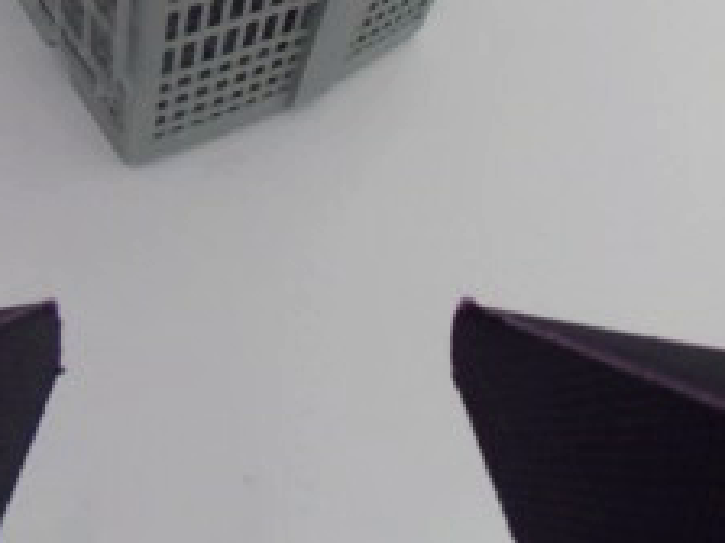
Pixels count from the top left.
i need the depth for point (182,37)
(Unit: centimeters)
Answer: 18.5 centimeters from the camera.
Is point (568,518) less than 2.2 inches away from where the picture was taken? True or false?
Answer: False.
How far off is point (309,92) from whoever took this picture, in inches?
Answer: Approximately 10.2 inches.
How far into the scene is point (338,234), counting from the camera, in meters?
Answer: Somewhere near 0.252 meters.
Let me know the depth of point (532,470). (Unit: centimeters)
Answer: 8.8 centimeters, roughly.
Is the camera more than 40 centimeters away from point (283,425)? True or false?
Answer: False.
